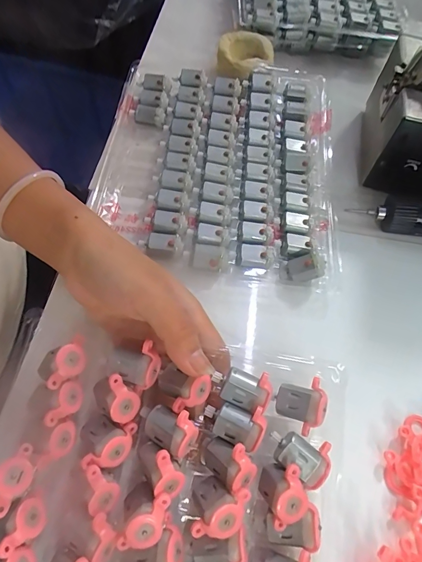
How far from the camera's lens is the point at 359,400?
26.0 centimetres

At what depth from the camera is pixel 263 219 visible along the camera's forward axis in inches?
12.30

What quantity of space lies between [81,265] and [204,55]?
344 mm

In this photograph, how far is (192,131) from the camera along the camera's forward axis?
13.92 inches

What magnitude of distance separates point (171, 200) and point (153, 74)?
0.159 metres

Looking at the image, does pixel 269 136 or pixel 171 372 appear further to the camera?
pixel 269 136

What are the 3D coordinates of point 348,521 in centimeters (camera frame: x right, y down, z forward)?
(8.2, 14.4, 22.4)

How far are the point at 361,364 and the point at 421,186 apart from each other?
0.182m

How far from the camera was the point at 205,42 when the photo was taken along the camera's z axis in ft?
1.503

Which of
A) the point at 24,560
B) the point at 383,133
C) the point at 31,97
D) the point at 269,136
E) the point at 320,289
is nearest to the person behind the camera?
the point at 24,560

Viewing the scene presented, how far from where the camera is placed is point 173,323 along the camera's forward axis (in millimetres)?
202

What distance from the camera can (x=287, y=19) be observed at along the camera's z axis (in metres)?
0.415

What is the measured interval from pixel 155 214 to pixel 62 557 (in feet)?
0.743

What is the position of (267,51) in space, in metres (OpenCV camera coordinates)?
(0.061, -0.248, 0.402)

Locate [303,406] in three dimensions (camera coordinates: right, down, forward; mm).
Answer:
(54, 73, 219)

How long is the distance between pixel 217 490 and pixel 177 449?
0.030 m

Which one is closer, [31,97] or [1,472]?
[1,472]

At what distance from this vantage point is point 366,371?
0.884 ft

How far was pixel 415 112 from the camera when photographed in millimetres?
295

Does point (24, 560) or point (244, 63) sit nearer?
point (24, 560)

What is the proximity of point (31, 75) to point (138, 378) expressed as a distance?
103.8 cm

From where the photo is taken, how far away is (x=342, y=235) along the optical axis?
32.7 cm

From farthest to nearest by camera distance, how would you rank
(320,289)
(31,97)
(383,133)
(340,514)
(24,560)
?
(31,97)
(383,133)
(320,289)
(340,514)
(24,560)
